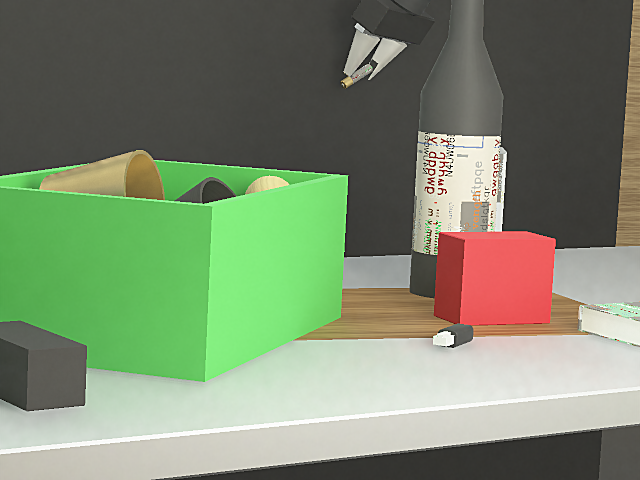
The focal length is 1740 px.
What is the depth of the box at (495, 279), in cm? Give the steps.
Physical size: about 9.8 cm
Opposite edges: (436, 279), (552, 279)
Size in pixels = 552 - 436 = 116 px
Depth = focal length * physical size / size in pixels = 1740 * 9.8 / 116 = 147.0 cm
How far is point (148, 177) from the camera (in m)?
1.31
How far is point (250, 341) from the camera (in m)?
1.26
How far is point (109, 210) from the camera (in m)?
1.19
